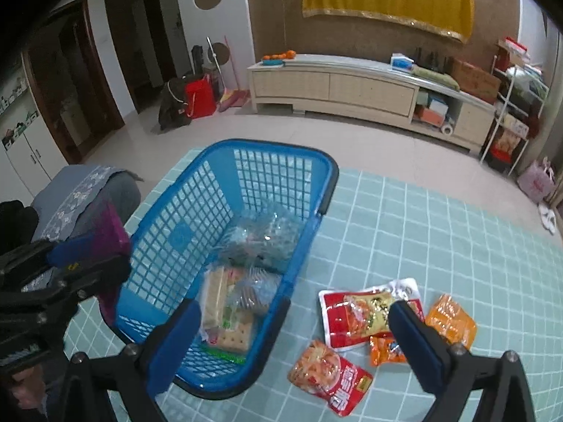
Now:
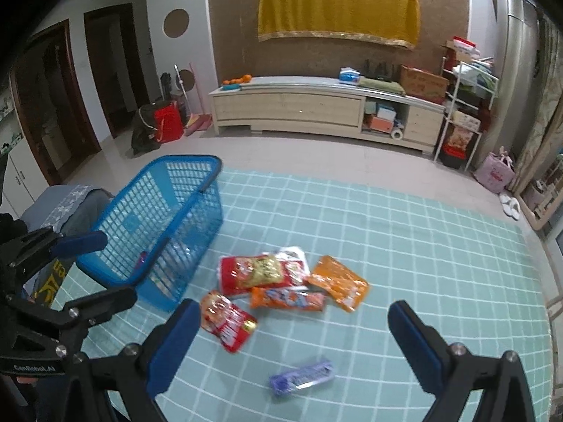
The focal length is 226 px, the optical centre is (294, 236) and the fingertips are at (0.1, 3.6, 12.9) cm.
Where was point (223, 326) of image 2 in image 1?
[334, 389]
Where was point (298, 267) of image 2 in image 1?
[416, 308]
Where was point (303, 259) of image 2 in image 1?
[418, 296]
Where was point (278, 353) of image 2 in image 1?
[394, 410]
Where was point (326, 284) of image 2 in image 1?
[443, 328]
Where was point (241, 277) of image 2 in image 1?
[356, 324]
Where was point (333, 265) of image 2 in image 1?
[449, 304]
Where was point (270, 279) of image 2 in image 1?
[390, 326]
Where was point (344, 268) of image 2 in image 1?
[457, 306]
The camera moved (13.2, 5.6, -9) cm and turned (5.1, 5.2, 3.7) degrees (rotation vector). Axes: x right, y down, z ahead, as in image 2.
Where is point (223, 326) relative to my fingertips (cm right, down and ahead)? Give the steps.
Same point in image 1: (334, 389)
Lens distortion: too large to triangulate
Estimated depth ≈ 27.6 cm
Right of the camera ≈ -9.5 cm
Down from the camera ≈ 12.2 cm
Offset = (right, down, depth) - fingertips = (-9.5, 12.2, 27.6) - (0.1, 3.6, 12.9) = (-9.6, 8.6, 14.7) cm
Is that point where the fingertips would close? no
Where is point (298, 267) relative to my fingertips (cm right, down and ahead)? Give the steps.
Same point in image 1: (416, 308)
Lens distortion: too large to triangulate
Estimated depth ≈ 34.1 cm
Right of the camera = (x - centre x) × depth / focal length = (298 - 294) × 34.1 / 226 = 0.6 cm
Down from the camera = (y - centre y) × depth / focal length = (267 - 236) × 34.1 / 226 = 4.7 cm
Offset = (right, down, depth) - fingertips = (0.6, 4.7, 34.1) - (0.1, 3.6, 12.9) = (0.5, 1.1, 21.2) cm
Is that point where the fingertips would close? no
